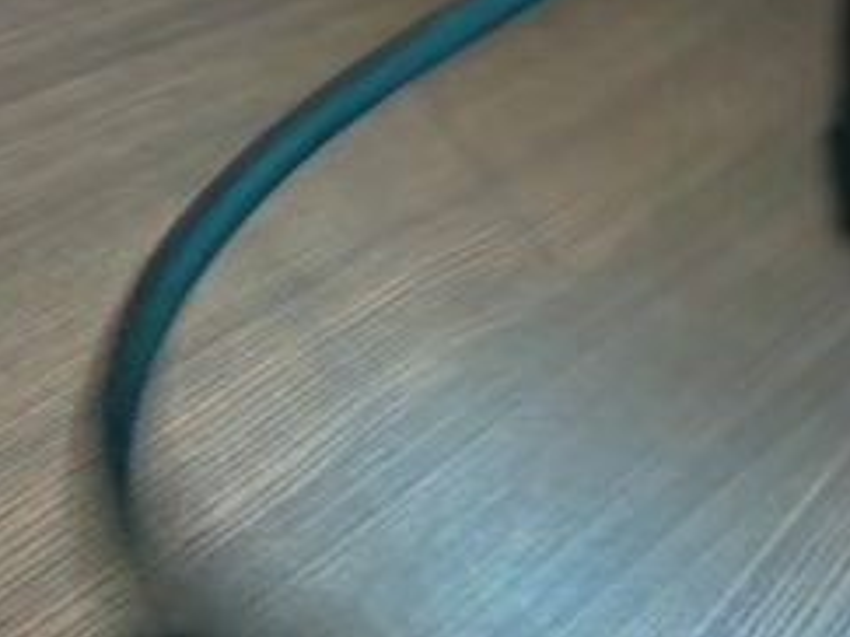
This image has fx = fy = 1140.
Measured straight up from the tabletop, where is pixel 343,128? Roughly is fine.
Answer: Roughly 0 centimetres.
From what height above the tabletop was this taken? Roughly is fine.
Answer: Roughly 30 centimetres.
